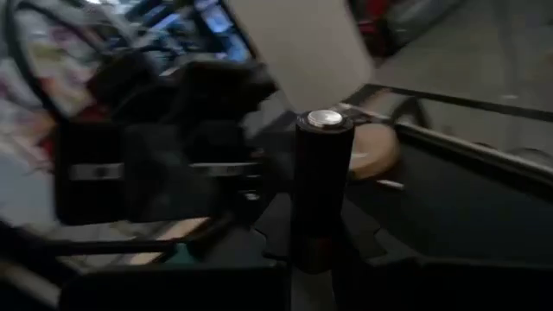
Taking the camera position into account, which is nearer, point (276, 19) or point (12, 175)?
point (276, 19)

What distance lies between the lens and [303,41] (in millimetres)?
423

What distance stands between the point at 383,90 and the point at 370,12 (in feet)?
3.485

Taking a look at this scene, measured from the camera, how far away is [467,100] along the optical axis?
1782 millimetres

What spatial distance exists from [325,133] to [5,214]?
5.508 metres

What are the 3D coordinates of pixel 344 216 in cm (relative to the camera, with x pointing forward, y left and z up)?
(8.3, -1.9, -1.8)

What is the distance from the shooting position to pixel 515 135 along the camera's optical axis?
1.416 meters

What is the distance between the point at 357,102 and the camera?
2.498 m

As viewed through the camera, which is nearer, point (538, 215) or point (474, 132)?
point (538, 215)

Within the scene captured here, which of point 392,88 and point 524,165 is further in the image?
point 392,88

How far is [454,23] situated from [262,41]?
3034 millimetres

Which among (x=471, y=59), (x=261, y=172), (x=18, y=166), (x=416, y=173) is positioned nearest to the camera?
(x=261, y=172)

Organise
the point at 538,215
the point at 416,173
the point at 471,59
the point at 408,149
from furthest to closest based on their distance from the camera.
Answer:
the point at 471,59 → the point at 408,149 → the point at 416,173 → the point at 538,215

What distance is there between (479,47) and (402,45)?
0.872m

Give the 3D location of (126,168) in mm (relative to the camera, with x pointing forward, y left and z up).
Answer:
(156, 86, -7)

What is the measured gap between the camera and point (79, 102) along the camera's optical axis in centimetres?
209.9

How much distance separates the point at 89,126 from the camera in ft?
0.530

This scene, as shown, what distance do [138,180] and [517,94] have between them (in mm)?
2093

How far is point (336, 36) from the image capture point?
42.3 cm

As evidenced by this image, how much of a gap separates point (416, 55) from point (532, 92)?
1.188m

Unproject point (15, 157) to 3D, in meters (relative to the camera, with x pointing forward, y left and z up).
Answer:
(3.767, 3.593, -0.005)

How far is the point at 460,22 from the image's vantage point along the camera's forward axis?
2655 millimetres

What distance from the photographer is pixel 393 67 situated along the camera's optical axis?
8.721ft
